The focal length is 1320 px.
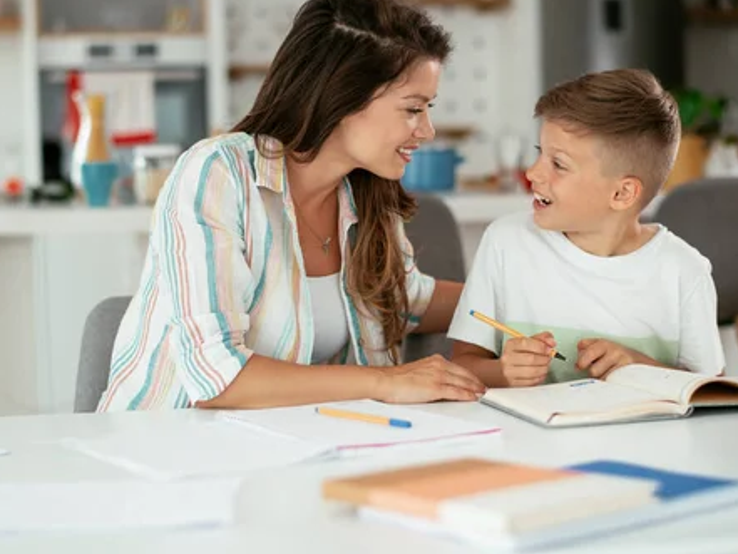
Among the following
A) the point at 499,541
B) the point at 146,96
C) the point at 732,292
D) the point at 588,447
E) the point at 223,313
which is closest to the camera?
the point at 499,541

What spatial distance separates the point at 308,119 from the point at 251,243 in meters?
0.21

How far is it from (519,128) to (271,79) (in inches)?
194

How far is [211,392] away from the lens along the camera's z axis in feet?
5.39

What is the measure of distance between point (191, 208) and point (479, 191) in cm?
245

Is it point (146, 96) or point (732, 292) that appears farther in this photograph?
point (146, 96)

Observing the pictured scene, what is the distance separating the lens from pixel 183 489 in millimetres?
1061

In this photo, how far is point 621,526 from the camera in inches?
36.0

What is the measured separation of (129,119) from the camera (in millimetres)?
6217

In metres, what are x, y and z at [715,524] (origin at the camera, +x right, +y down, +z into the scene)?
(0.24, 0.17, 0.93)

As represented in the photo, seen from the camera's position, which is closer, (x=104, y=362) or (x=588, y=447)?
(x=588, y=447)

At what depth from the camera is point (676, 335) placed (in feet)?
6.32

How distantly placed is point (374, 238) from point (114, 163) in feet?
6.30

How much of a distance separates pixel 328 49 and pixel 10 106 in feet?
16.5

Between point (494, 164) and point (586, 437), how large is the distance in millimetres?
3229

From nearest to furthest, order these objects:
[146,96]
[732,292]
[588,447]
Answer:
[588,447] → [732,292] → [146,96]

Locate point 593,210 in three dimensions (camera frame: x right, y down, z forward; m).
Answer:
(0.32, -0.10, 1.93)

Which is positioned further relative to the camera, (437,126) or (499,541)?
(437,126)

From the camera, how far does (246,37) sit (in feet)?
21.7

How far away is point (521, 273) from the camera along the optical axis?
1993mm

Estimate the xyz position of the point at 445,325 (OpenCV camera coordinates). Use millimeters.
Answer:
(125, 79, 2164)

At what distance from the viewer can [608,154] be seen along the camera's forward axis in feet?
6.41

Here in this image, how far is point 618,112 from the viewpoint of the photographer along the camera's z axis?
1.94 m
